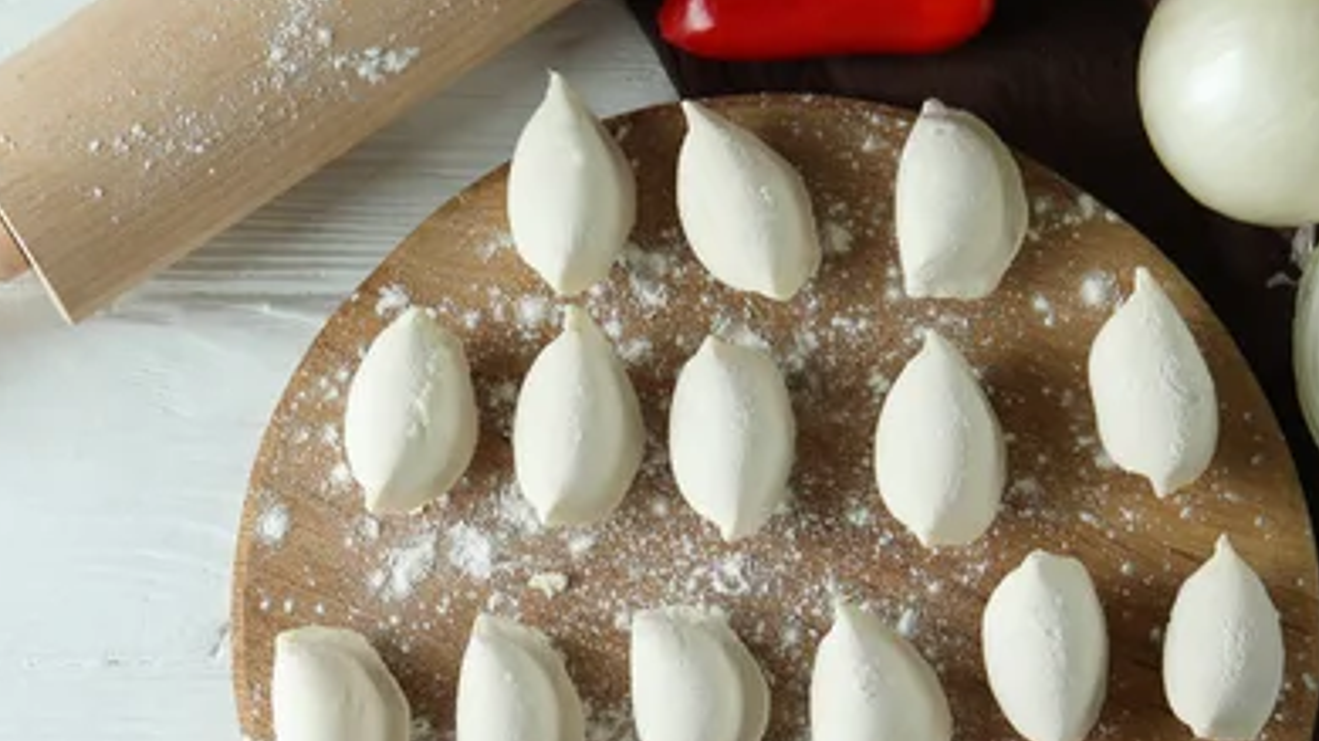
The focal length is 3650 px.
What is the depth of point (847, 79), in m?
0.948
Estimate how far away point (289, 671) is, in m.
0.904
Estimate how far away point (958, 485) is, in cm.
90.4
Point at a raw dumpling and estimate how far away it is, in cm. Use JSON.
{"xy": [569, 194], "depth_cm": 90.8}
